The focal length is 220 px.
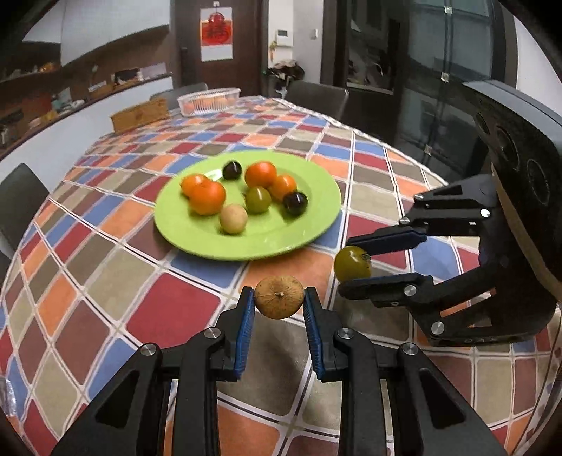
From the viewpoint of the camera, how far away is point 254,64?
1789mm

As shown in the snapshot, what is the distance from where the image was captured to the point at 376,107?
1.89m

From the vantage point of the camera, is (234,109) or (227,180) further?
(234,109)

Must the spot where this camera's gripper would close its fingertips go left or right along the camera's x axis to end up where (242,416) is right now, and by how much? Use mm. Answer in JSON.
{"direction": "left", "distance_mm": 22}

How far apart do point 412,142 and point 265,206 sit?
137.9 centimetres

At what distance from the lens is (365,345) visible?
0.231ft

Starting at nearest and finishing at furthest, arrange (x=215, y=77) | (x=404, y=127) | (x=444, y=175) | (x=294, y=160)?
(x=294, y=160) → (x=444, y=175) → (x=404, y=127) → (x=215, y=77)

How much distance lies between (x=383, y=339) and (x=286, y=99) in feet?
3.10

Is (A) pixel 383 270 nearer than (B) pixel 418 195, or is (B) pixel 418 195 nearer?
(B) pixel 418 195

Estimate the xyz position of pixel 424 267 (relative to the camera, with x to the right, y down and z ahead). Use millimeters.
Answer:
(150, 30, 185)

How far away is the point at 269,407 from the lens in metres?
0.10

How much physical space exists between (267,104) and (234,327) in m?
0.90

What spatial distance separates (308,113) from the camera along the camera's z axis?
2.093 ft

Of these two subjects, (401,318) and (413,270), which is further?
(413,270)

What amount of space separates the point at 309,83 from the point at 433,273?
0.82m

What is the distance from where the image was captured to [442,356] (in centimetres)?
11.7

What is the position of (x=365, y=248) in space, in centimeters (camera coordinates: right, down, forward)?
(6.2, 0.8, 14.6)

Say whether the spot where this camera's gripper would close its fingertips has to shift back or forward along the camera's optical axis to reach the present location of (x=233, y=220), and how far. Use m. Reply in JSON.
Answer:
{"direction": "forward", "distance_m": 0.065}

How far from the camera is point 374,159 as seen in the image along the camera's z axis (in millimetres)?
373

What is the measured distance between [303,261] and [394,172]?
0.27 metres

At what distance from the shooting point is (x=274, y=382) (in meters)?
0.12

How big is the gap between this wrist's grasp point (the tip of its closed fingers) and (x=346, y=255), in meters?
0.05

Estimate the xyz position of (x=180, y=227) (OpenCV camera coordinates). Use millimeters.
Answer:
(-98, -11, 200)

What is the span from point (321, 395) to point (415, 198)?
0.15 metres

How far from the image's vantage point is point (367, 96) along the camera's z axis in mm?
1761

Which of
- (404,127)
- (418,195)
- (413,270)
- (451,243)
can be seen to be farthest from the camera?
(404,127)

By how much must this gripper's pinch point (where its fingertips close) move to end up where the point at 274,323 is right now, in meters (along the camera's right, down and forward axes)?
(-0.002, 0.028, 0.018)
